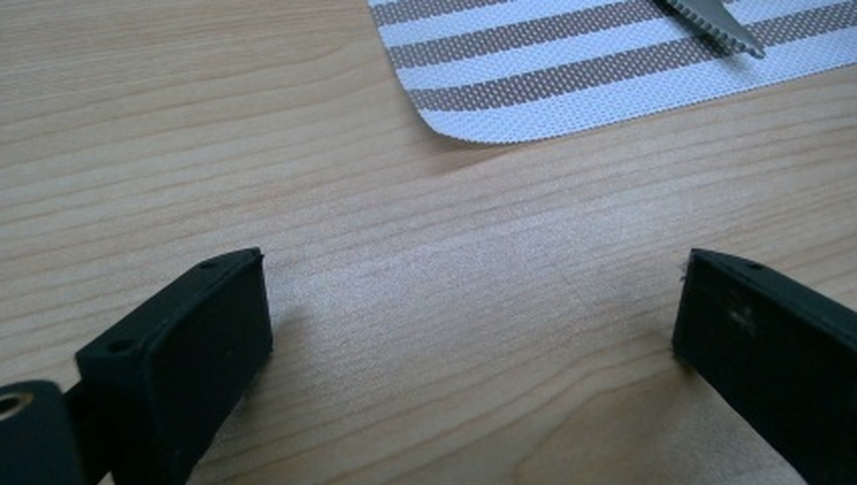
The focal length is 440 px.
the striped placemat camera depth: 134 millimetres.
